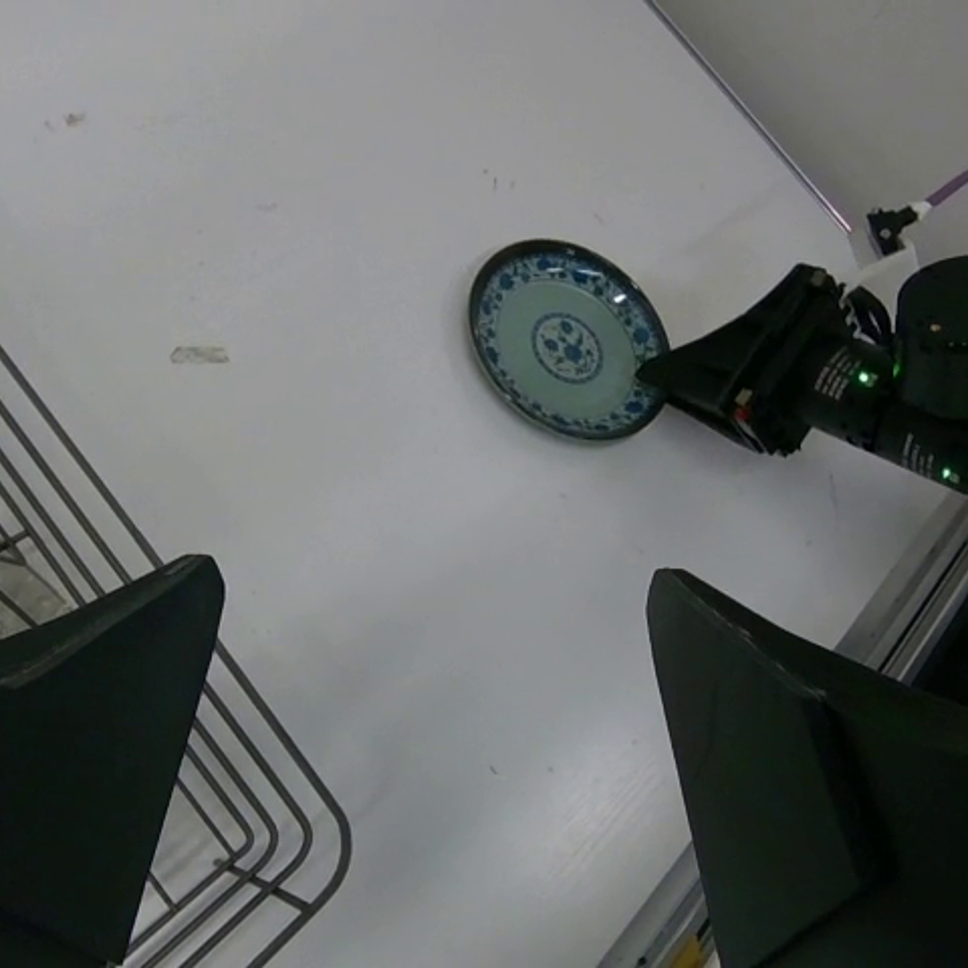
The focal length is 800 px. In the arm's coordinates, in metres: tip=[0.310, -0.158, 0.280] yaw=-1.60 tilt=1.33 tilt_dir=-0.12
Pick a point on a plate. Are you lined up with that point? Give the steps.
Plate: at (567, 331)
Going straight down, the gripper lands at: (252, 743)
Error right in the picture ≈ 0.175 m
Error up in the picture ≈ 0.277 m
Picture right, in the arm's axes = (cos(yaw), sin(yaw)) = (cos(-1.60), sin(-1.60)) = (-0.029, -1.000)
Picture up, in the arm's axes = (-sin(yaw), cos(yaw)) = (1.000, -0.029)
Move = error right × picture right + error up × picture up = 0.175 × (-0.029, -1.000) + 0.277 × (1.000, -0.029) = (0.272, -0.183) m
New position = tip + move = (0.310, -0.158) + (0.272, -0.183) = (0.582, -0.341) m
Distance to move = √(0.272² + (-0.183)²) = 0.328 m
Lined up (within 0.02 m)? 0.328 ≥ 0.02, so no
